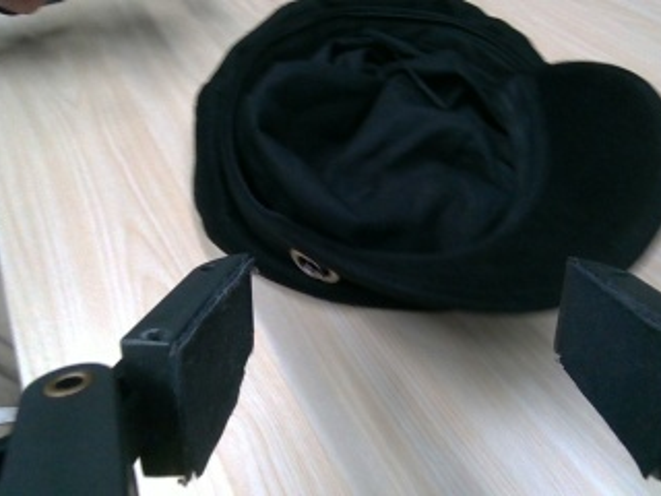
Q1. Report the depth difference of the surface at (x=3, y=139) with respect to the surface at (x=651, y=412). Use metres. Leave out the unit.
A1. 0.265

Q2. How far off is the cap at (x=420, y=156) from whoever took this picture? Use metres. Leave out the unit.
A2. 0.244

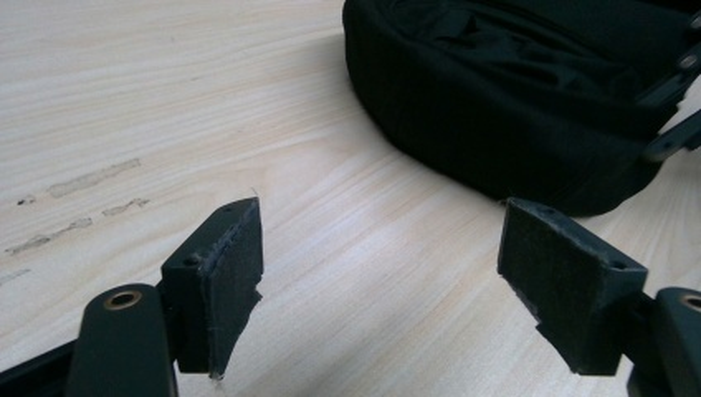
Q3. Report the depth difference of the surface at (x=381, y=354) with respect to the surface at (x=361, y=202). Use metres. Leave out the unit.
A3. -0.051

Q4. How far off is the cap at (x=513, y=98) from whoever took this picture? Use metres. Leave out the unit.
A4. 0.183

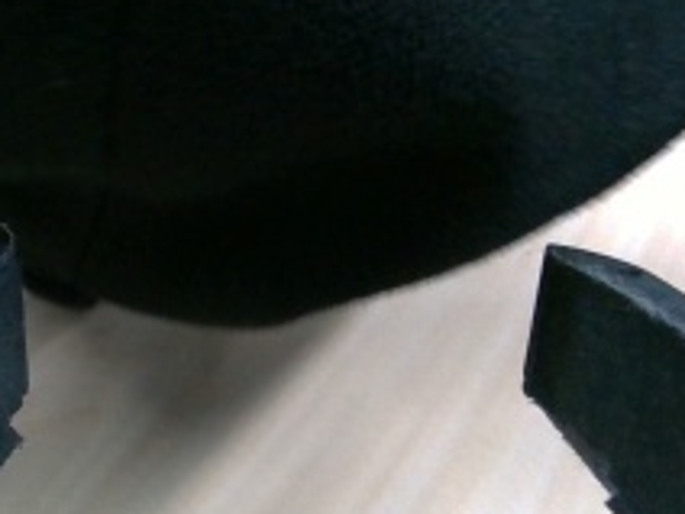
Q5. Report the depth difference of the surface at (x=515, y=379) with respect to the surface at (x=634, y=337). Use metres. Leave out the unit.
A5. 0.194

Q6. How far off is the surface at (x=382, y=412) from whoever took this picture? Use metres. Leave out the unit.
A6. 0.254

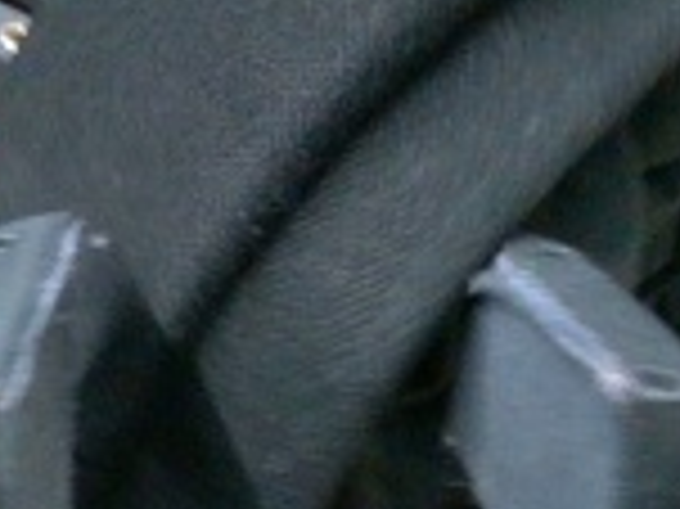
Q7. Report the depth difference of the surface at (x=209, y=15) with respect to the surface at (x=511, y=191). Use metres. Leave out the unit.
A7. 0.020

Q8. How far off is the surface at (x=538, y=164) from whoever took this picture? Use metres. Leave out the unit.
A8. 0.094

